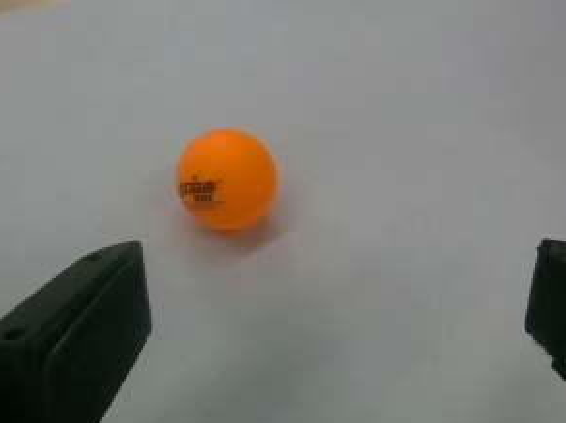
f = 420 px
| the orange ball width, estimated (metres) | 0.037 |
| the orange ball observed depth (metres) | 0.152 |
